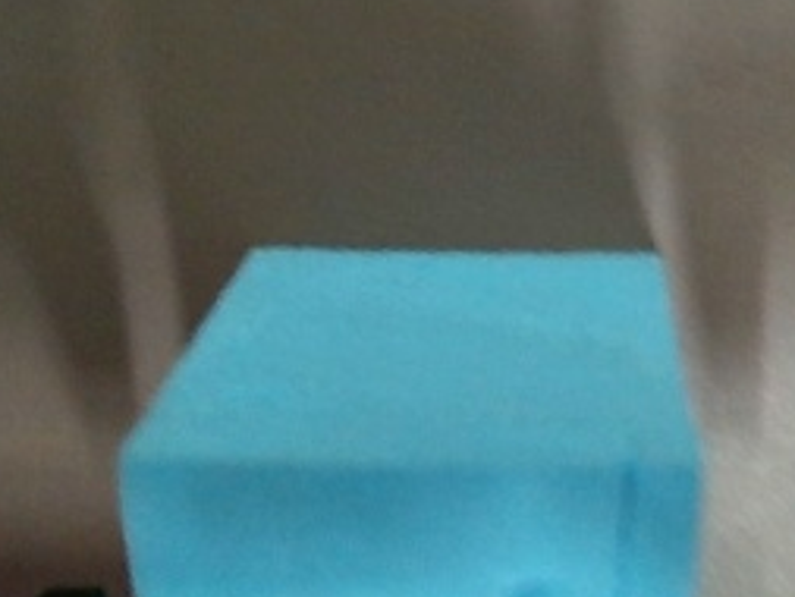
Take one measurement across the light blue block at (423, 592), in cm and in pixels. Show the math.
Real size ~ 5.4 cm
Edge pixels: (137, 589), (690, 596)
Size in the image = sqrt((690 - 137)**2 + (596 - 589)**2) = 553 px
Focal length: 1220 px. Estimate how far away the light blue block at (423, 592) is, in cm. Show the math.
Distance = focal length * real size / size in the image = 1220 * 5.4 / 553 = 11.9 cm
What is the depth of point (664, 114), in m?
0.168
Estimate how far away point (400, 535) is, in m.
0.117
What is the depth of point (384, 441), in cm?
11.9
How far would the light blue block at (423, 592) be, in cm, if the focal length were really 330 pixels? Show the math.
Distance = focal length * real size / size in the image = 330 * 5.4 / 553 = 3.2 cm
